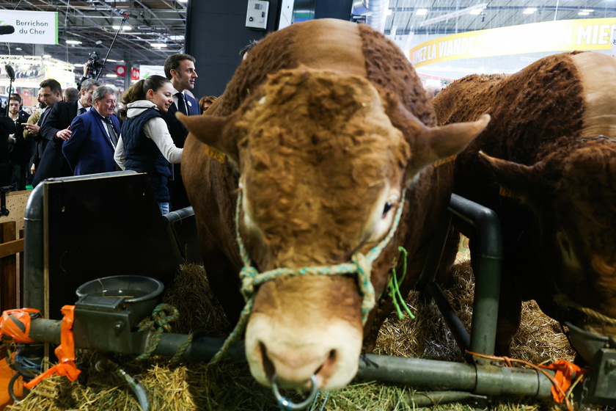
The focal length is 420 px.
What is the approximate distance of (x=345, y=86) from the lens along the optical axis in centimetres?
133

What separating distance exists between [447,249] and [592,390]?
7.95ft

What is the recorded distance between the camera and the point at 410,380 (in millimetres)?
1693

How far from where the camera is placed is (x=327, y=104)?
1292 millimetres

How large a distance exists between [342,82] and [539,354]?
2.61m

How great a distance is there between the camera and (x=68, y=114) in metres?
5.11

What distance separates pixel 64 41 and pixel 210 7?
25.9 m

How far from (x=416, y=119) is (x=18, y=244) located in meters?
3.37

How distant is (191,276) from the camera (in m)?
3.26

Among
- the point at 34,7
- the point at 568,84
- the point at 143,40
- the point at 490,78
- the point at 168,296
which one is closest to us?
the point at 568,84

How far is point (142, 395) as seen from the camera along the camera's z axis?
1.90m

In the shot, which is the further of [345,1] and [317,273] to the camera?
[345,1]

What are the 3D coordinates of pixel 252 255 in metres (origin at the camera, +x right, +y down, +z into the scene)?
(-0.20, 0.18, 1.49)

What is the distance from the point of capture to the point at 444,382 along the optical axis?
172 centimetres

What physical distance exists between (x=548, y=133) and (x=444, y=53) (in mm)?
9745

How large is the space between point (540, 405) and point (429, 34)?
11.2 m

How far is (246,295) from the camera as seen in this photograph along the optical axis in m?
1.41

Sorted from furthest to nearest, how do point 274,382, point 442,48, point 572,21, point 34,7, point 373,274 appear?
point 34,7 > point 442,48 > point 572,21 > point 373,274 > point 274,382

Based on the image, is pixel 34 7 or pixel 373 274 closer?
pixel 373 274

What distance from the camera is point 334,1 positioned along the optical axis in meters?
10.0

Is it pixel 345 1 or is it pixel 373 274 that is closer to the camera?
pixel 373 274

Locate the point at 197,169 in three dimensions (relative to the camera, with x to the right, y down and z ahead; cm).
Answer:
(-66, -21, 249)

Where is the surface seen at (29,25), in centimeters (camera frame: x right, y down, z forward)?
(-642, -415, 965)
